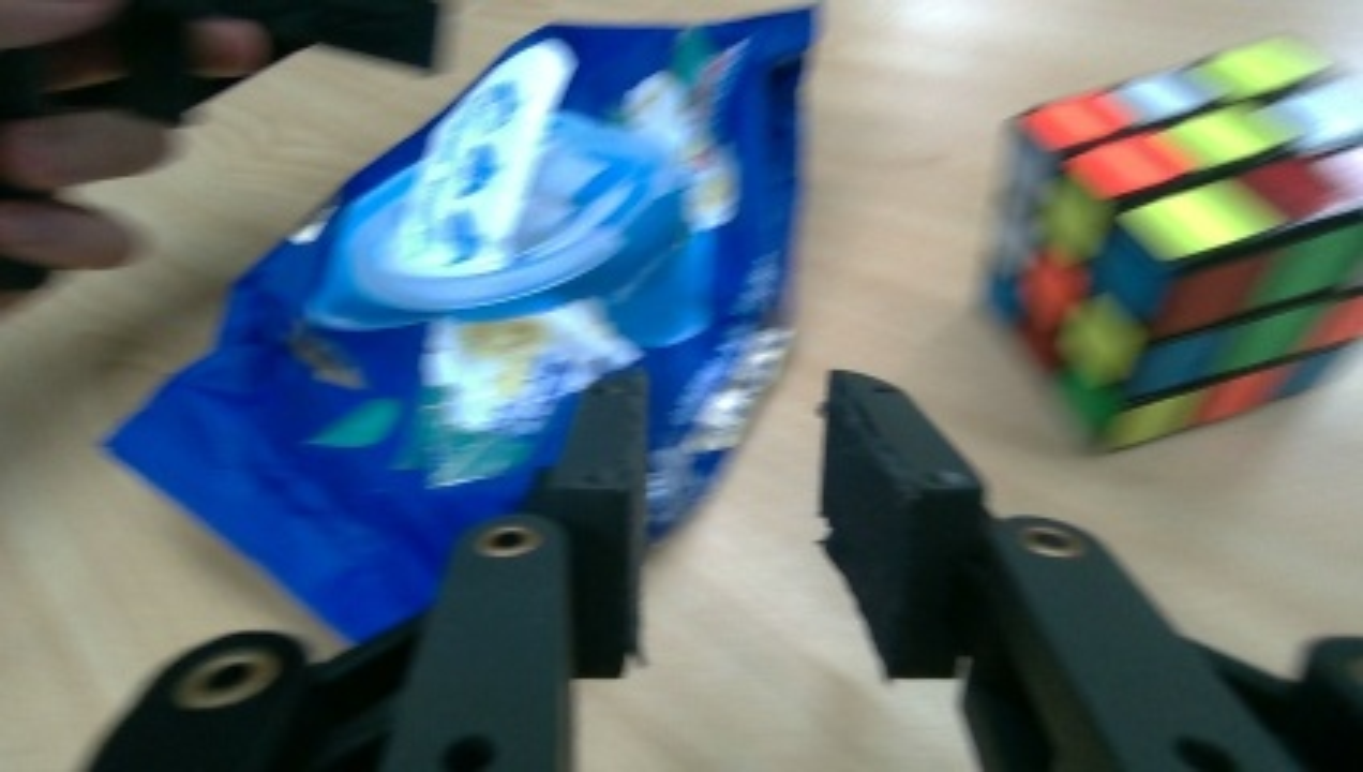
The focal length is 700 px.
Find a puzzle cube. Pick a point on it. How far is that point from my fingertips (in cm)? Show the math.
Where the fingertips would meet: pixel (734, 426), depth ≈ 11.2 cm
Puzzle cube: pixel (1174, 294), depth ≈ 12.3 cm
Ahead = object depth - fingertip depth = 12.3 - 11.2 = 1.1 cm
Right of the fingertips ≈ 7.9 cm
Down from the fingertips ≈ -2.3 cm
Distance = √(ahead² + right² + down²) = √(1.1² + 7.9² + (-2.3)²) = 8.3 cm
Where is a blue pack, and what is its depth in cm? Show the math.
Location: (551, 249)
Edges: (267, 571), (796, 101)
Span in pixels = √((796 - 267)² + (571 - 101)²) = 708 px
Real span ≈ 18.9 cm
Distance = focal length · real span / span in pixels = 700 · 18.9 / 708 = 18.7 cm
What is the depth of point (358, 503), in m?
0.16
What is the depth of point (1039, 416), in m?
0.17
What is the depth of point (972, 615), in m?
0.07
